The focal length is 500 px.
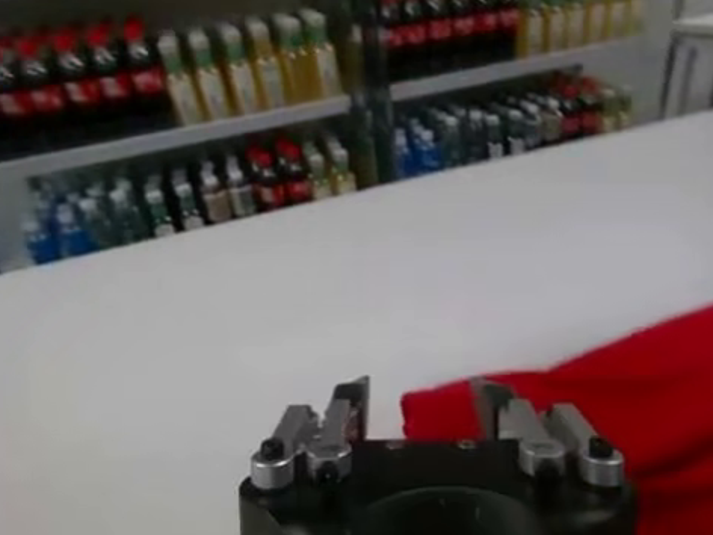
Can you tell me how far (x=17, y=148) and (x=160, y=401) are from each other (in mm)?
1034

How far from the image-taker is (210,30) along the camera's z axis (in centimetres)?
122.6

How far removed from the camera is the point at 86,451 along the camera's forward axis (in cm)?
33.5

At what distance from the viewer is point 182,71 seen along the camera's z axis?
3.823ft

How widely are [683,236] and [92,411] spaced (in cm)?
53.5

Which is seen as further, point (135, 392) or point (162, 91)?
point (162, 91)

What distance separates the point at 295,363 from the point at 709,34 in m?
1.444

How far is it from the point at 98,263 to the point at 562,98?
4.678 ft

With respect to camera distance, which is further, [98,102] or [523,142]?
[523,142]

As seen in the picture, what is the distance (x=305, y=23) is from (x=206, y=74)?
274 millimetres

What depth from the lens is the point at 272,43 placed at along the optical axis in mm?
1243

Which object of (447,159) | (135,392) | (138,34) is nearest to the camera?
(135,392)

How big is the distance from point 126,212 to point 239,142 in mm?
368

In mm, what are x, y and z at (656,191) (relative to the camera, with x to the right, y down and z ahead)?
(345, -88, 542)

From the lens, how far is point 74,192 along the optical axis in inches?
52.00

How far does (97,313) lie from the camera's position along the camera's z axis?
0.468 m

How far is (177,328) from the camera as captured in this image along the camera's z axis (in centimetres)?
43.3

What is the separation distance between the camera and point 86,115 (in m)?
1.147

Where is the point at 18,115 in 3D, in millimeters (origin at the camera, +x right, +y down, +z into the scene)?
(-710, -320, 1099)

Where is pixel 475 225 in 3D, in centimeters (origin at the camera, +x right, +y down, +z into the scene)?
(12.9, -4.5, 52.9)

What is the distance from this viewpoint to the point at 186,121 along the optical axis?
1210mm

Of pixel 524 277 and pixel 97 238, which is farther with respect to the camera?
pixel 97 238

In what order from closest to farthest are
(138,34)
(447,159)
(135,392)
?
(135,392), (138,34), (447,159)
